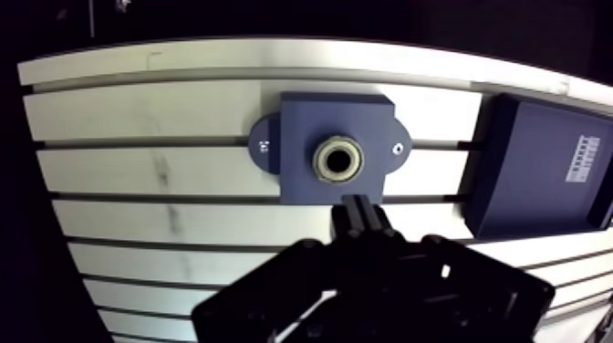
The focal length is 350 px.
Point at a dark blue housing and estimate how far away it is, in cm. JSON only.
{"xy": [300, 146], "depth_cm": 22.8}
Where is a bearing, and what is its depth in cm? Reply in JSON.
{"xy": [337, 161], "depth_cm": 23.0}
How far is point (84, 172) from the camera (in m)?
0.258
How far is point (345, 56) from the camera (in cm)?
22.6
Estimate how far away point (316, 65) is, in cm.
22.8
